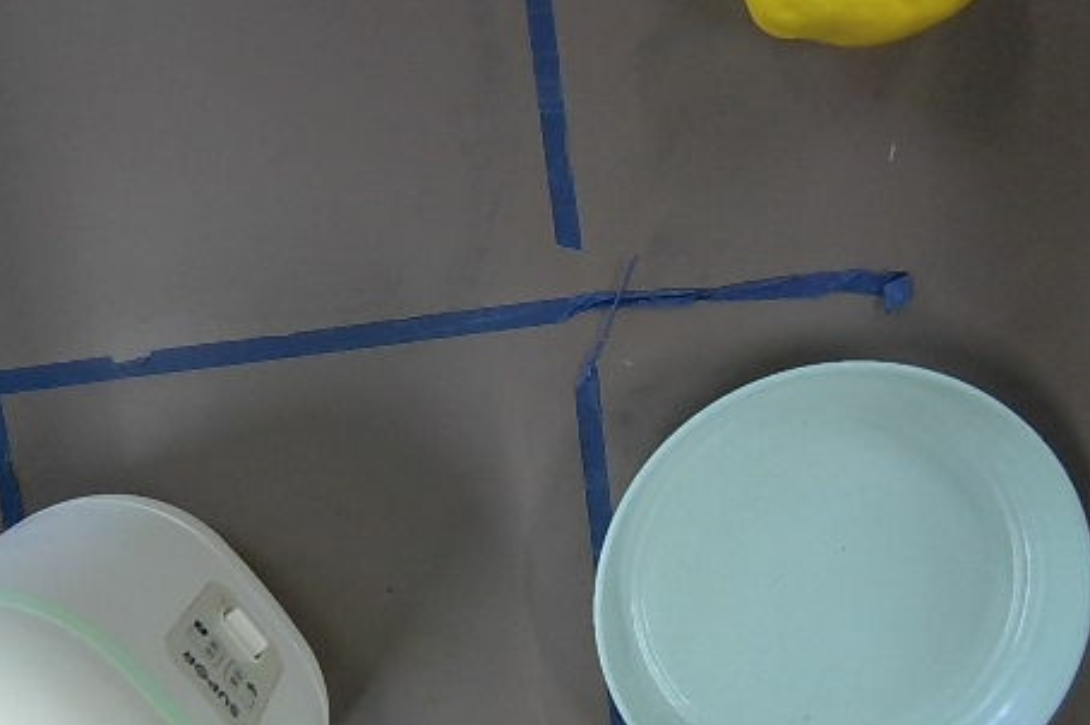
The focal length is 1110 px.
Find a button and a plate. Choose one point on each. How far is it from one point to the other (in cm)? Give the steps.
Button: at (250, 642), depth ≈ 39.1 cm
Plate: at (848, 577), depth ≈ 45.1 cm
Offset in the image plane ≈ 22.9 cm
Depth offset = 45.1 - 39.1 = 6.0 cm
Distance = √(offset in the image plane² + depth offset²) = √(22.9² + 6.0²) = 23.7 cm
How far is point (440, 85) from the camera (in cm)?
42.1
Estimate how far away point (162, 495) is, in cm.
45.9
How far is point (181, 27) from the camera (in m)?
0.419
